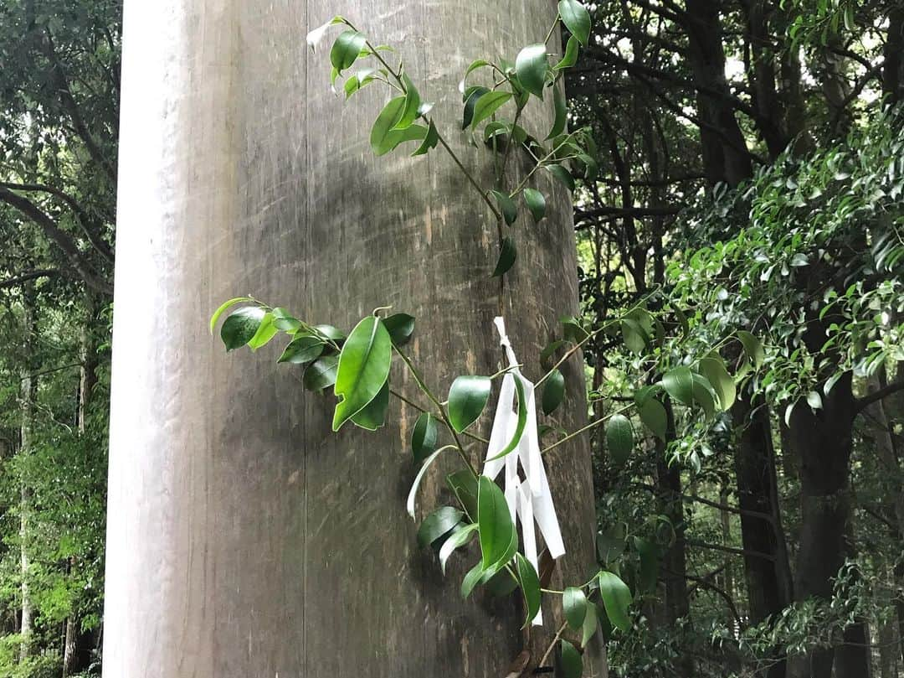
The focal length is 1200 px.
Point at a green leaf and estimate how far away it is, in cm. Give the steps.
Position in the image: (362, 369)
Edge pixels: (337, 430), (377, 318)
Apparent span = sqrt((377 - 337)^2 + (430 - 318)^2) = 119 px
True span: about 8.9 cm
Distance from the camera = focal length * true span / apparent span = 1200 * 8.9 / 119 = 89.7 cm
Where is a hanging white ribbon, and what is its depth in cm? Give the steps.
Position in the image: (530, 462)
Edge pixels: (497, 318), (541, 624)
Apparent span = sqrt((541 - 497)^2 + (624 - 318)^2) = 309 px
True span: about 26.7 cm
Distance from the camera = focal length * true span / apparent span = 1200 * 26.7 / 309 = 103.7 cm
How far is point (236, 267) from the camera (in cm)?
107.4
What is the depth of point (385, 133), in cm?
104.7
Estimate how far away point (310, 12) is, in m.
1.135
